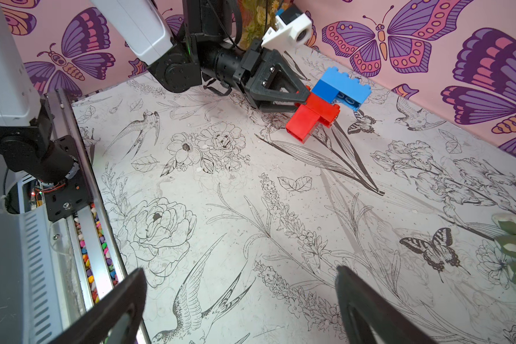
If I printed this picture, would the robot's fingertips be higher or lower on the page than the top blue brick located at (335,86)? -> lower
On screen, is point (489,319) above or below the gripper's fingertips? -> below
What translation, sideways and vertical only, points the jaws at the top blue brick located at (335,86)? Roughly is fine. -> right by 13 centimeters, up by 6 centimeters
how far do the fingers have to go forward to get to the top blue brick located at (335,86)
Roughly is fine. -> about 22 centimeters
